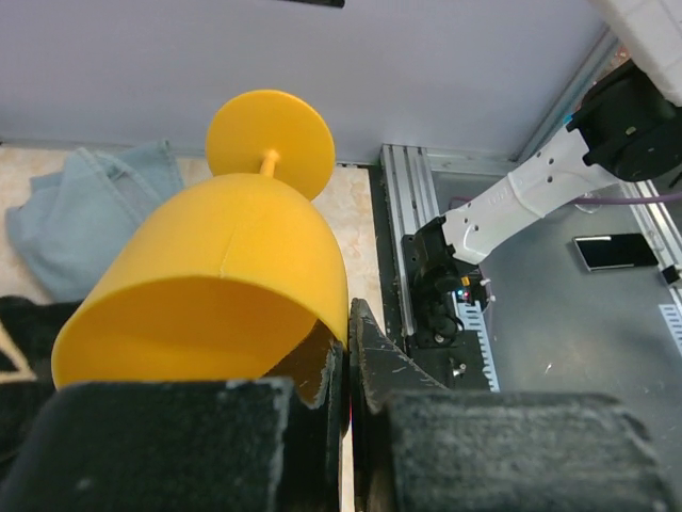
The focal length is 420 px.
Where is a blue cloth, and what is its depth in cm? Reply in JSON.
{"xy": [81, 212], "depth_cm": 60.2}
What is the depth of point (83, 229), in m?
0.593
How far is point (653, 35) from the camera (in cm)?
28.9
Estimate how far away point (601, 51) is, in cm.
65.9
